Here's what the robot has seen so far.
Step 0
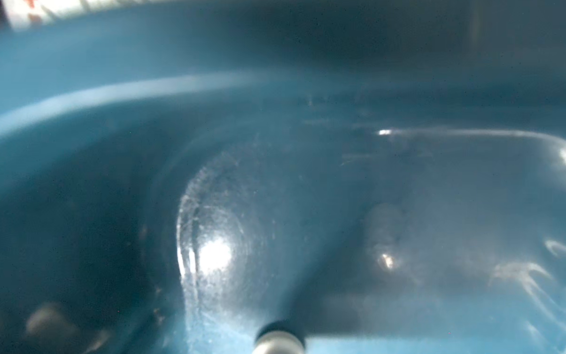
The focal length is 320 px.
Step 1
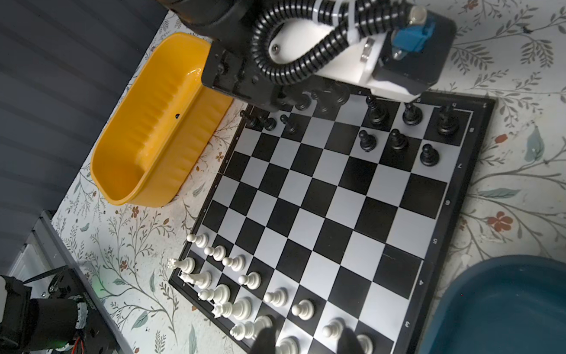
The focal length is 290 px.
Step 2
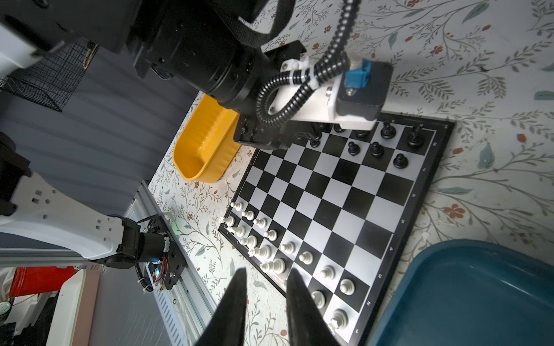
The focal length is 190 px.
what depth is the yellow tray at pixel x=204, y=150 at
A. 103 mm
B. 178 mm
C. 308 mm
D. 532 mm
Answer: D.
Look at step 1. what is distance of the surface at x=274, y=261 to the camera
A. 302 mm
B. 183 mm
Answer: A.
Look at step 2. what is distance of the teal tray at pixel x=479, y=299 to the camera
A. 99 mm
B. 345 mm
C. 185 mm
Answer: C.
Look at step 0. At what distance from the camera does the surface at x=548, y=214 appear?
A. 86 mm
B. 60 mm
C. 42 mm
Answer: A.
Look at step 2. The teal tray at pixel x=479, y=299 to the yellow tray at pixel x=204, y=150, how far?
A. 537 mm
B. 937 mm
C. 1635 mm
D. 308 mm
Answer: A.
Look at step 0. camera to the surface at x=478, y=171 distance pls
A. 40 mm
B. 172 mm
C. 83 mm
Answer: C.
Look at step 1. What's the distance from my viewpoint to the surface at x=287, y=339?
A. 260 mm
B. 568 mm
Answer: A.
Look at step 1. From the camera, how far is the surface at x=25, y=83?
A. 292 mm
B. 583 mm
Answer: B.
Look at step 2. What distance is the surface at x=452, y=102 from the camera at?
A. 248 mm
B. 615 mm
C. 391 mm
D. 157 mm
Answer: A.
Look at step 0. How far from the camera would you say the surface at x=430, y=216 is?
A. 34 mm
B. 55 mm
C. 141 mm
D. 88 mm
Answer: D.
